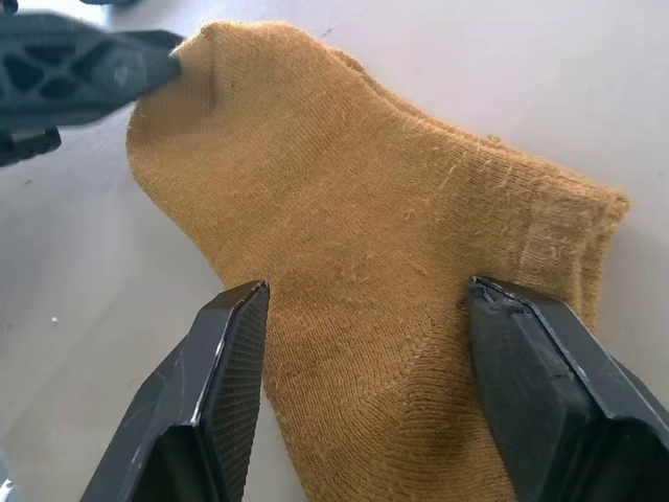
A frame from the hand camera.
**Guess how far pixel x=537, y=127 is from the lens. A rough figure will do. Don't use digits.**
Eleven centimetres

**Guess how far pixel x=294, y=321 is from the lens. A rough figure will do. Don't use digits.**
Eleven centimetres

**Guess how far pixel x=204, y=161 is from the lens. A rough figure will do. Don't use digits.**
Fourteen centimetres

